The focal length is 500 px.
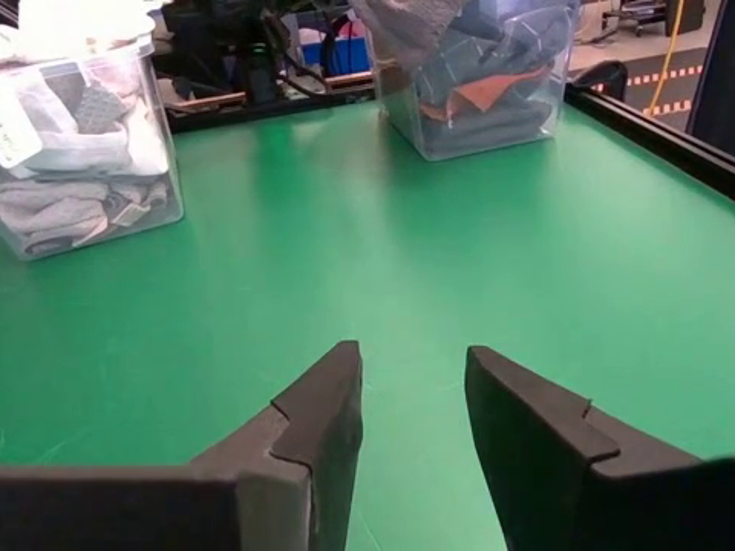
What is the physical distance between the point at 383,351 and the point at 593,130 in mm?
384

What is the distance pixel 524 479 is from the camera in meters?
0.076

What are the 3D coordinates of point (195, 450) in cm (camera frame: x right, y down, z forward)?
(-8.5, 8.7, 24.3)

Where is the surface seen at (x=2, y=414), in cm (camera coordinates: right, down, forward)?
(-20.9, 7.9, 27.9)

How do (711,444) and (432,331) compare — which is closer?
(711,444)

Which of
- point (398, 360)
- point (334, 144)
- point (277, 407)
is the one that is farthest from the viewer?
point (334, 144)

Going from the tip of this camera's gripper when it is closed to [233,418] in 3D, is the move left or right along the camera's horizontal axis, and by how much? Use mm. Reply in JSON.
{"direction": "left", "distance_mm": 80}

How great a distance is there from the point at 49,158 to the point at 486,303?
34.0cm

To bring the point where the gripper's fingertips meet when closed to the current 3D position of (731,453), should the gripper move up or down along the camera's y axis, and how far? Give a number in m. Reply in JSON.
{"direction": "down", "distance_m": 0.059}

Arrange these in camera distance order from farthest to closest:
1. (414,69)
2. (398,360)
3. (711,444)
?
1. (414,69)
2. (398,360)
3. (711,444)

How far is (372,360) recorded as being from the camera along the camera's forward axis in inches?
10.93

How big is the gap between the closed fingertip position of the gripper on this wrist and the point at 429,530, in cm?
12.5

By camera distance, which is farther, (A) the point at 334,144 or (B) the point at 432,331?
(A) the point at 334,144

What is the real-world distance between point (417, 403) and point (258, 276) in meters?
0.167

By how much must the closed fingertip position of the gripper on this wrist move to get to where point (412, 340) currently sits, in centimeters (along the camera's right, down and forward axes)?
(1.6, 1.9, 17.9)

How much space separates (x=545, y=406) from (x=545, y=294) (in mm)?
255

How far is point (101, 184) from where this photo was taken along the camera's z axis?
0.414 m

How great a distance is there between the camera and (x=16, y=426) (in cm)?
27.0

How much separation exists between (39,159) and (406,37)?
0.993ft

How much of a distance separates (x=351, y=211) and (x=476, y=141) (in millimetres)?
162

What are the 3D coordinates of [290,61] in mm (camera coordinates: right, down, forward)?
(-109, -300, 694)

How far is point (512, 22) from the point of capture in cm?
43.2

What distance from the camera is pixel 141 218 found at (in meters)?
0.441

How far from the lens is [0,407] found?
0.930ft

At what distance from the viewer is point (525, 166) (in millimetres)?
469

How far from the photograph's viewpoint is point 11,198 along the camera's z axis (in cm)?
39.2

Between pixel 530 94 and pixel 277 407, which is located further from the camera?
pixel 530 94
